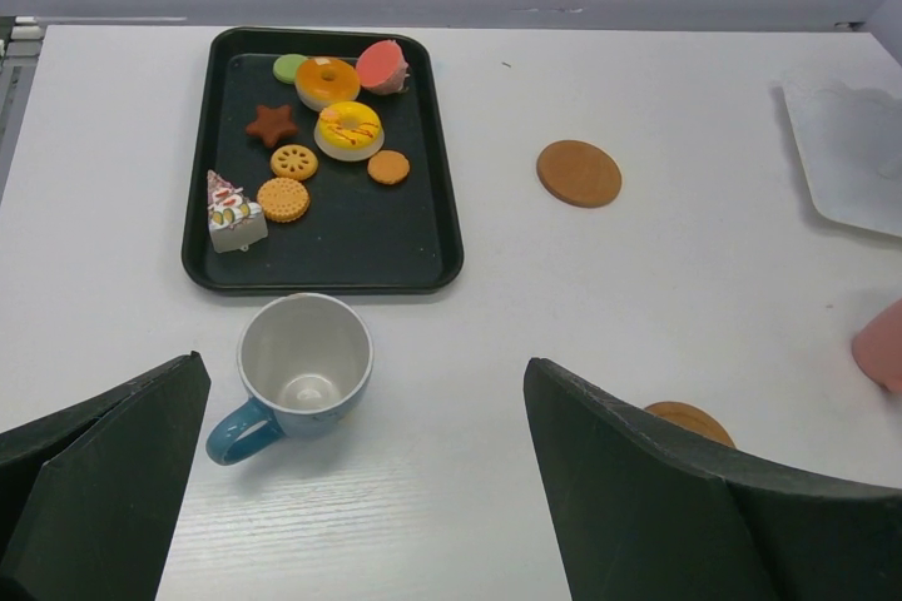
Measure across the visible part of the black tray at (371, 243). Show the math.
Real span ≈ 24.2 cm
Edge pixels: (194, 160), (446, 160)
Span in the image = 446 - 194 = 252 px
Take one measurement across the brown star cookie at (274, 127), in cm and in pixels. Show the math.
Real span ≈ 4.8 cm
Edge pixels: (247, 127), (296, 127)
Span in the image = 296 - 247 = 49 px
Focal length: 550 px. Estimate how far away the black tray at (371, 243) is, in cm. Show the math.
Depth = focal length · real span / span in the image = 550 · 24.2 / 252 = 52.8 cm
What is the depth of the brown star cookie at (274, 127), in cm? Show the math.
Depth = focal length · real span / span in the image = 550 · 4.8 / 49 = 53.9 cm
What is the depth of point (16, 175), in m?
0.499
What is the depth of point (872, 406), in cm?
47.1
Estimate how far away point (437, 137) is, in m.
0.552
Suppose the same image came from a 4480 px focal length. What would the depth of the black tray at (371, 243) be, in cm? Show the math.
Depth = focal length · real span / span in the image = 4480 · 24.2 / 252 = 430.2 cm
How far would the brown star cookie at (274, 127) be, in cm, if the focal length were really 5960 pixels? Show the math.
Depth = focal length · real span / span in the image = 5960 · 4.8 / 49 = 583.8 cm
